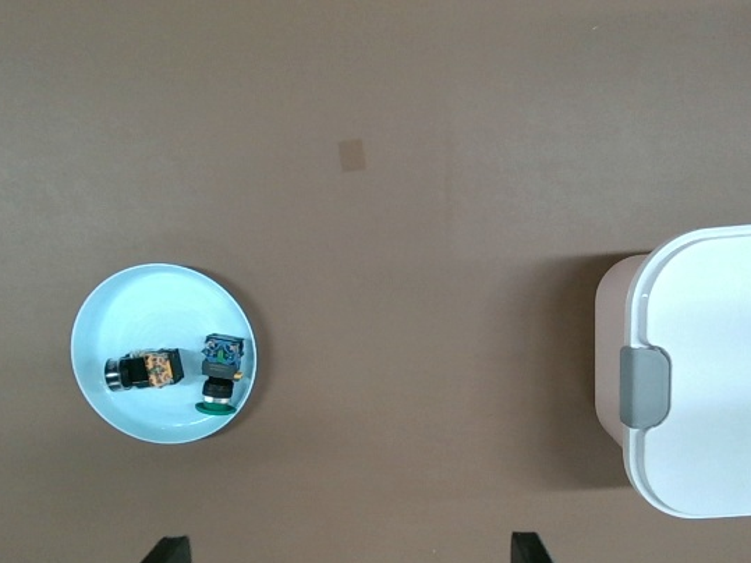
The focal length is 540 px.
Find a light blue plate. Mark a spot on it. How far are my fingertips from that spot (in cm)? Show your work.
Where the fingertips would meet: at (355, 544), depth: about 16.4 cm
Light blue plate: at (148, 305), depth: about 55.3 cm
Forward = object depth - fingertip depth = 55.3 - 16.4 = 38.9 cm
Right of the fingertips: about -23.7 cm
Down from the fingertips: about -9.8 cm
Straight-line distance = sqrt(forward^2 + right^2 + down^2) = sqrt(38.9^2 + (-23.7)^2 + (-9.8)^2) = 46.6 cm
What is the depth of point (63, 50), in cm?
51.4
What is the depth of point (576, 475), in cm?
59.5
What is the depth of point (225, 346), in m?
0.54
